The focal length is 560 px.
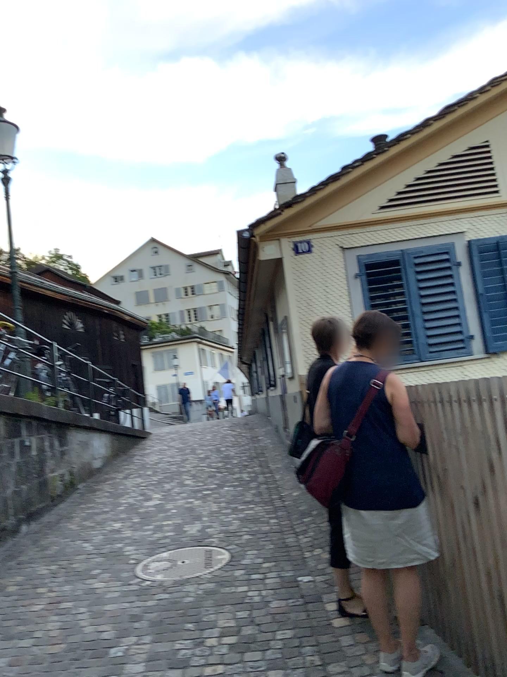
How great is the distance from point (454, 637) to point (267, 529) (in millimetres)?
2588

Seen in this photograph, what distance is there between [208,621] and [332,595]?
0.75 m

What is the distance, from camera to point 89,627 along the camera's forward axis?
10.7 ft

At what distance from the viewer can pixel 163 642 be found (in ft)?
9.78

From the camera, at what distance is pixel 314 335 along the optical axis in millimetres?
3129

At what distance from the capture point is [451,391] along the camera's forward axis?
7.21 ft

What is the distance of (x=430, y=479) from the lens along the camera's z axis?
2.45 meters

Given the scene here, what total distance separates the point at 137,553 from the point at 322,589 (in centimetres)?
169

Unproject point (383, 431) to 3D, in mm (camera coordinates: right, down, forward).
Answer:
(581, 444, 2498)

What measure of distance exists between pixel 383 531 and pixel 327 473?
342mm

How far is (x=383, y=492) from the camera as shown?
247 centimetres

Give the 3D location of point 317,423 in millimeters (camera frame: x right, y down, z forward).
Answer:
(308, 438, 2680)

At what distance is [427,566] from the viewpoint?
263 cm

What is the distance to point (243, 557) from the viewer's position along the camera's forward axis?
165 inches

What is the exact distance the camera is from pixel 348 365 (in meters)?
2.64

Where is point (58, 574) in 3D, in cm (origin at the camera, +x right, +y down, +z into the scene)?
(-143, 179, 414)
